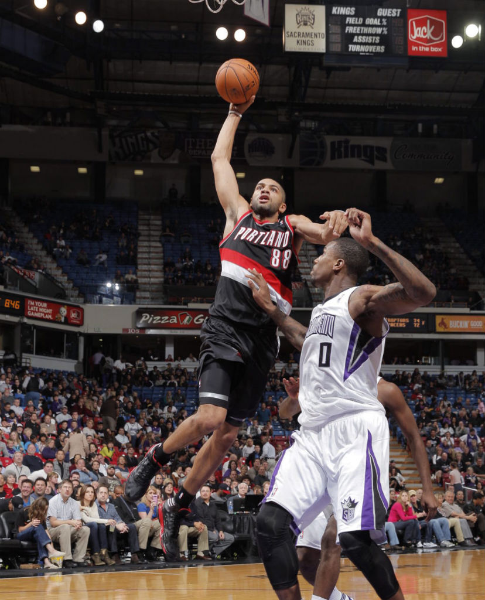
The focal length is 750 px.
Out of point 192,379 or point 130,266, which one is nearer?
point 192,379

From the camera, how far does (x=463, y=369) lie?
31.6 meters

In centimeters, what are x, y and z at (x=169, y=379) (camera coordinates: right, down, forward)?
(-259, 282, 2670)

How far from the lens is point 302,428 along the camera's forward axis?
4605 mm

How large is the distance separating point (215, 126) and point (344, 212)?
1268 inches

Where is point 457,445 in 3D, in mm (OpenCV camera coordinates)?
(6521, 4410, 22750)

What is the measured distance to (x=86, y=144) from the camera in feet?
117

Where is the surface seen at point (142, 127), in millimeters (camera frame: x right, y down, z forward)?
(-4705, -8126, 35375)

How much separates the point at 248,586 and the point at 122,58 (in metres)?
25.8

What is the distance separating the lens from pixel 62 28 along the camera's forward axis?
2773cm

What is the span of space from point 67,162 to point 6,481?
84.4 feet

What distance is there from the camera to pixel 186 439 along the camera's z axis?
5066 mm

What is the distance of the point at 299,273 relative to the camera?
31.9 meters

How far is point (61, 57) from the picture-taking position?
28359mm

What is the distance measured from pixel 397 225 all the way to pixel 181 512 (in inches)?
1297

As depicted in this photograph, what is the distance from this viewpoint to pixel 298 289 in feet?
96.9

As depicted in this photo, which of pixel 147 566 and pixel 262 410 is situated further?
pixel 262 410

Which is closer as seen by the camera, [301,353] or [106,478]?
[301,353]

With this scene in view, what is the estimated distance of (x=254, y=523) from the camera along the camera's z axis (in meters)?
13.4

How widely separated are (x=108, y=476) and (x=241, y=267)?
32.2ft

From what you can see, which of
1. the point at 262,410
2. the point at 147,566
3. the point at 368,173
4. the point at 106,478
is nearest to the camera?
the point at 147,566

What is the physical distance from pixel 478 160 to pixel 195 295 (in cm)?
1670

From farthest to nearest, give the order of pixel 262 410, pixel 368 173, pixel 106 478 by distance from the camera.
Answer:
pixel 368 173, pixel 262 410, pixel 106 478
